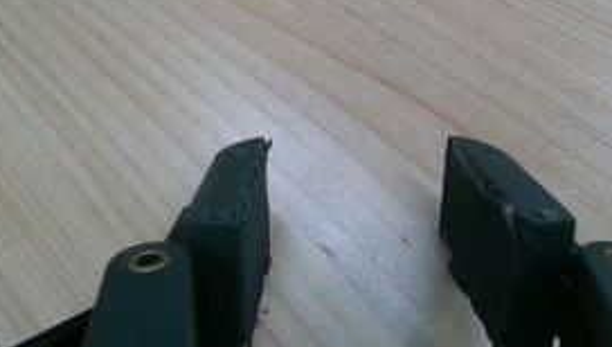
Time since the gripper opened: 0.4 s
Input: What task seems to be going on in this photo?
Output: No clear task is under way; the gripper is just held open with nothing between its jaws.
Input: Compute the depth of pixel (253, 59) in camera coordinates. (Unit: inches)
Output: 5.6 in
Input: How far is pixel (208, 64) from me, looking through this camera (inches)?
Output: 5.6 in
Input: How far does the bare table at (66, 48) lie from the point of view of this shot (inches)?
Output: 5.9 in
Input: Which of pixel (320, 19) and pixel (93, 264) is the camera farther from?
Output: pixel (320, 19)
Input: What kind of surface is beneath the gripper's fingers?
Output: a light wood-grain surface
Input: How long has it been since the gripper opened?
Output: It has been 0.4 s since the gripper opened.
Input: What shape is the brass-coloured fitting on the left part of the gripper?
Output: It is round, like a ring with a hole in the middle.
